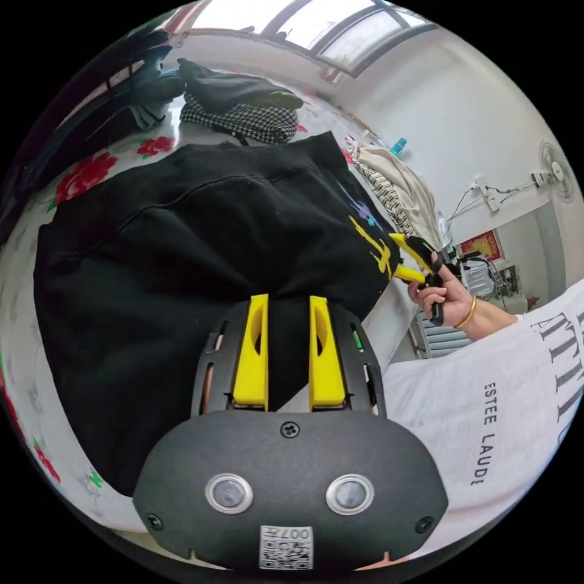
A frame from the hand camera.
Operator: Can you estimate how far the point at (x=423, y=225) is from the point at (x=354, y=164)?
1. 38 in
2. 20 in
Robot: 2
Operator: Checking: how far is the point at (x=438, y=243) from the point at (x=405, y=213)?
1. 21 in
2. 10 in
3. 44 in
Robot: 1
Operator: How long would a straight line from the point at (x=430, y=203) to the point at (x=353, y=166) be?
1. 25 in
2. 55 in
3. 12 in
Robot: 1
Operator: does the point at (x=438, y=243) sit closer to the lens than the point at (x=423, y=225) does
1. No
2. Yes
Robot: 1
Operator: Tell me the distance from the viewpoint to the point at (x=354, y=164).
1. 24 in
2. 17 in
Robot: 1
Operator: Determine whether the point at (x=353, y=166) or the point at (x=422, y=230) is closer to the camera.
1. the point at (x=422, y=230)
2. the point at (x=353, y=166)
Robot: 2
